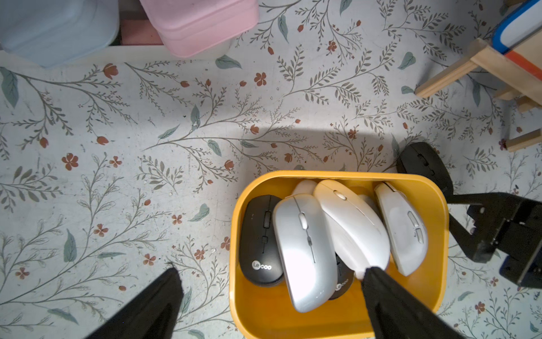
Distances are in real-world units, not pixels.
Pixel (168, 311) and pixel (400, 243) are 21.9 cm apart.
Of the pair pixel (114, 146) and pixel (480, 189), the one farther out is pixel (480, 189).
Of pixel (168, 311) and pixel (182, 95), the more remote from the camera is pixel (182, 95).
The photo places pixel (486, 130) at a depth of 29.8 cm.
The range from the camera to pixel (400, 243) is 20.2 cm.
